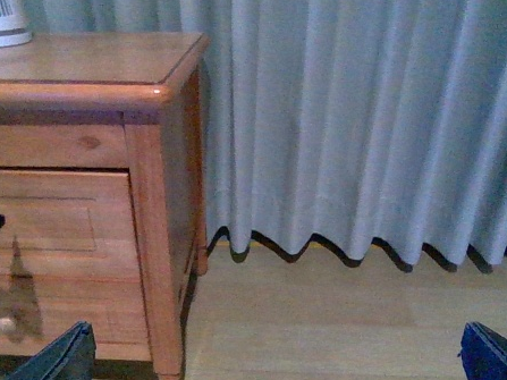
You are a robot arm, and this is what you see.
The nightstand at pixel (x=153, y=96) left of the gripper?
yes
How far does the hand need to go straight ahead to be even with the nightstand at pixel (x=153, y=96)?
Along the gripper's pointing direction, the nightstand at pixel (x=153, y=96) lies ahead of the fingertips by 0.378 metres.
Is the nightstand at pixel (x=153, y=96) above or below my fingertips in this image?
The nightstand at pixel (x=153, y=96) appears above the fingertips in the image.
